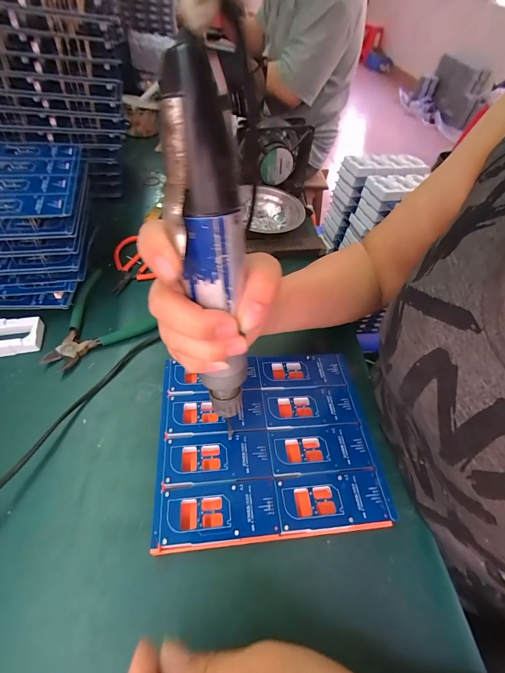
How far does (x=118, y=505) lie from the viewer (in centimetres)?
24.8

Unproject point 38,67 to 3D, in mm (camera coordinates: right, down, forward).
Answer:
(-264, -333, 382)

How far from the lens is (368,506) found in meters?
0.250

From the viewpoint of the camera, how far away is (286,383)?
31.4cm

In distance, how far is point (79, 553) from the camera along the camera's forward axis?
0.229 metres

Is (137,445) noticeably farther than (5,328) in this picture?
No

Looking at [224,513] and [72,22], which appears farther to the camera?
[72,22]

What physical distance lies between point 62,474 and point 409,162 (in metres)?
0.756

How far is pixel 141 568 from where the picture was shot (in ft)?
0.740

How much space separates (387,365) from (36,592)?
29.3cm

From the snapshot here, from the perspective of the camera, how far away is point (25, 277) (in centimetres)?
33.3

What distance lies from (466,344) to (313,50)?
1.071 meters

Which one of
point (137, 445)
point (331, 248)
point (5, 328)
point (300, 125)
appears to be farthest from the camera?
point (331, 248)

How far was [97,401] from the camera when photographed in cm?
30.0

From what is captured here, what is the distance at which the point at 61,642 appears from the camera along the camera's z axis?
201mm

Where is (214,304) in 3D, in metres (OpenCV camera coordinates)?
(-0.022, -0.019, 0.178)

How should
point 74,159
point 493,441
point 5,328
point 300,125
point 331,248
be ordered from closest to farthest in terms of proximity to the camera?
point 493,441 → point 5,328 → point 74,159 → point 300,125 → point 331,248

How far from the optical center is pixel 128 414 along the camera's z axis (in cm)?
29.5

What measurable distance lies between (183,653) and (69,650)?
97 millimetres

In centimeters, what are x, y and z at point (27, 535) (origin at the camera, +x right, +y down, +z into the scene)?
(-16.9, 15.0, 23.2)

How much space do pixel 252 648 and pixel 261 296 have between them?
0.187m

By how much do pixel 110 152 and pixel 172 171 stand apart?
16.42 inches

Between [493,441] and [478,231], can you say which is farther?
[478,231]
